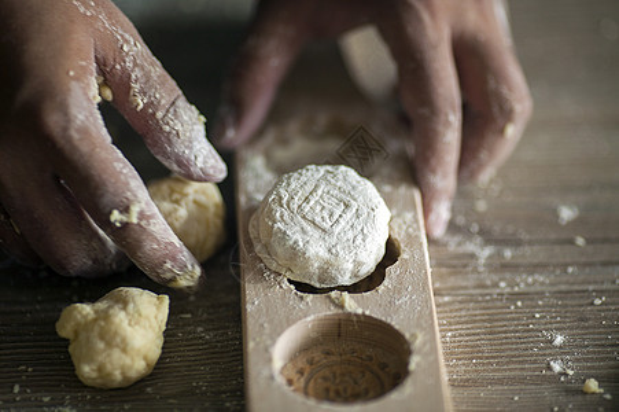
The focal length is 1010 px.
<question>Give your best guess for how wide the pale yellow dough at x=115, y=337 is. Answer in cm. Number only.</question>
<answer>3.9</answer>
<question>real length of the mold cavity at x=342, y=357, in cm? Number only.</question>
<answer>4.8</answer>
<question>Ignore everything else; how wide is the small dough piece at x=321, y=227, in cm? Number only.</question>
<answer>5.0</answer>
